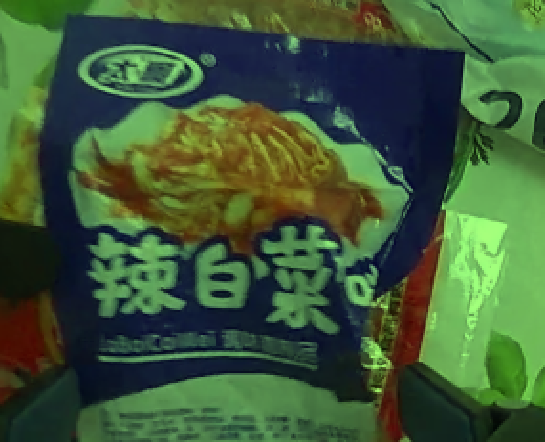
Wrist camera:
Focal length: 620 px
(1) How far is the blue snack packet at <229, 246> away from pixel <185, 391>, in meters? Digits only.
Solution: 0.038
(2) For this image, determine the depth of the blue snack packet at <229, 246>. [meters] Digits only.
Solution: 0.148
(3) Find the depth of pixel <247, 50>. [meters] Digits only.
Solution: 0.160
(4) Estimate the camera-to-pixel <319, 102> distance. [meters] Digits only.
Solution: 0.157
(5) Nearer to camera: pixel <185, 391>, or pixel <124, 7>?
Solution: pixel <185, 391>
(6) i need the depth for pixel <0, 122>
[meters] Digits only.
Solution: 0.181
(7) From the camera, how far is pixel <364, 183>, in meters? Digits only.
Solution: 0.152
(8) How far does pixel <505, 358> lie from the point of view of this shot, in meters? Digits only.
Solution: 0.222
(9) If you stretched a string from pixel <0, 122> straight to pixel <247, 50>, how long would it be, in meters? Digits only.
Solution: 0.084
